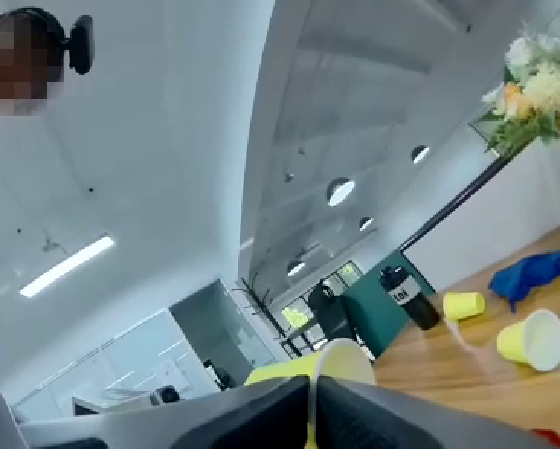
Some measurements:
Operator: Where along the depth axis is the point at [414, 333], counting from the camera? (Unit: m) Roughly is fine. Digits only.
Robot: 0.6
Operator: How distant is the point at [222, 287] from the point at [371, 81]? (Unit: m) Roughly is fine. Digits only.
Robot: 4.2
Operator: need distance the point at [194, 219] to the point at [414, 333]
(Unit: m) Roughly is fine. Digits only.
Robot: 3.9
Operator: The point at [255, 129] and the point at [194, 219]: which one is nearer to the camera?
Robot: point at [255, 129]
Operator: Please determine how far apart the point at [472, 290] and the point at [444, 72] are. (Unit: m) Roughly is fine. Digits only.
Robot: 5.6
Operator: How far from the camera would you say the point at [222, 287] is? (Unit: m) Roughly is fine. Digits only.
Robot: 3.4
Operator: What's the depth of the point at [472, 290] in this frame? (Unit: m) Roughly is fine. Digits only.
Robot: 0.5
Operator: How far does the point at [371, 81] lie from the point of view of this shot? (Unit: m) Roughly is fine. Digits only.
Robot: 3.6
